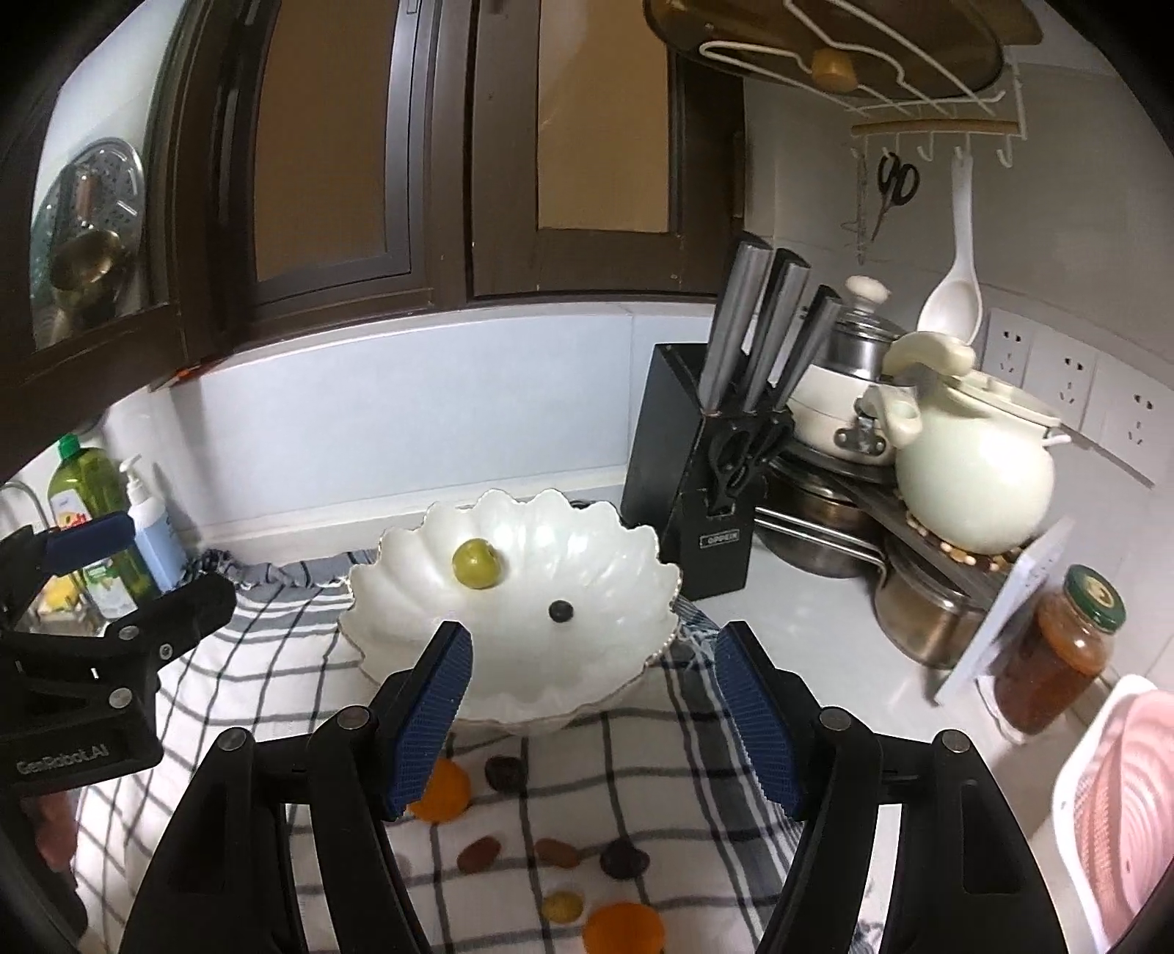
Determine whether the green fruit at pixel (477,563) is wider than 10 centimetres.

No

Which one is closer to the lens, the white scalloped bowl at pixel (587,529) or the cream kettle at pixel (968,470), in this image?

Pretty sure it's the cream kettle.

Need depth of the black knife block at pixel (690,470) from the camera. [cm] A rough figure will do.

36 centimetres from the camera.

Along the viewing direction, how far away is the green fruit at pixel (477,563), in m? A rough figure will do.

Looks like 0.42 metres.

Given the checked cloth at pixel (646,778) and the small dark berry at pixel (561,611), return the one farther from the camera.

Farther: the small dark berry

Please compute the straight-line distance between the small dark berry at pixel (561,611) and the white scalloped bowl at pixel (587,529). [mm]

I get 96 millimetres.

